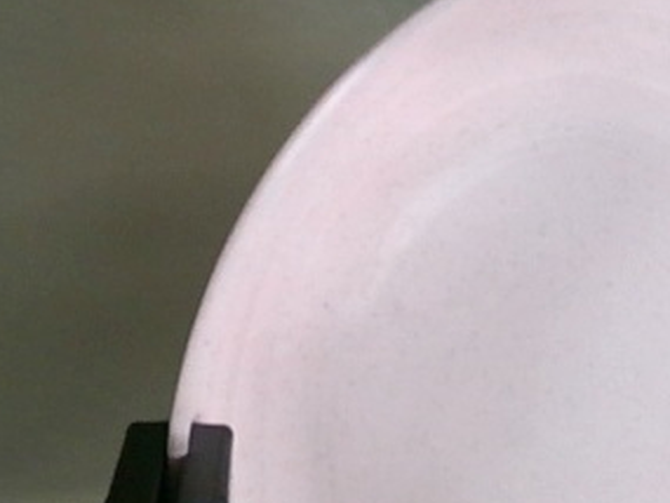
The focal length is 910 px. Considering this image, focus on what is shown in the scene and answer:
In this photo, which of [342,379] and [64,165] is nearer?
[342,379]

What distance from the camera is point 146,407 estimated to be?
368mm

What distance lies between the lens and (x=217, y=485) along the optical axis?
0.141m

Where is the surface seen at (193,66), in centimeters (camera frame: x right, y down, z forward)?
(-5.2, -6.7, 32.5)

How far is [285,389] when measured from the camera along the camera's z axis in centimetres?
18.7

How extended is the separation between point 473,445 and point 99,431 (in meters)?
0.200

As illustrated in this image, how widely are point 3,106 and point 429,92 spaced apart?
0.612ft

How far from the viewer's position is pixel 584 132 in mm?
198

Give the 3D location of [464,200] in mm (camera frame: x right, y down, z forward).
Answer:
(26, -11, 194)

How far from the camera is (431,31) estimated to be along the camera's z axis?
0.536 feet

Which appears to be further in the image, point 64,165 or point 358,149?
point 64,165

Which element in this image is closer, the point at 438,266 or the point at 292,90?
the point at 438,266

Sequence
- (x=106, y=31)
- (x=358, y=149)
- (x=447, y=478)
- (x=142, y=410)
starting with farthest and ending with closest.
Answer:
1. (x=142, y=410)
2. (x=106, y=31)
3. (x=447, y=478)
4. (x=358, y=149)

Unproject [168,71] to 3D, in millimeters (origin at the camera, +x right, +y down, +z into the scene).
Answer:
(-61, -65, 323)

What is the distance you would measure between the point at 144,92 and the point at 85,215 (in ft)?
0.166

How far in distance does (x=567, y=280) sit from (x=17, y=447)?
0.783ft

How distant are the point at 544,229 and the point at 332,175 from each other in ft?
0.174

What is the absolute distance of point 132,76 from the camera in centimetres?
31.9

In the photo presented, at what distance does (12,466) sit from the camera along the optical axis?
0.356m

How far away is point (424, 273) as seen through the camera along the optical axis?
0.195 meters

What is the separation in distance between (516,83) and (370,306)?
0.178ft

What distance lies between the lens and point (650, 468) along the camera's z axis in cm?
22.9

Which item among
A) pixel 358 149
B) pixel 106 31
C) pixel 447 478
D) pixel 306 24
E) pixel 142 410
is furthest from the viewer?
pixel 142 410
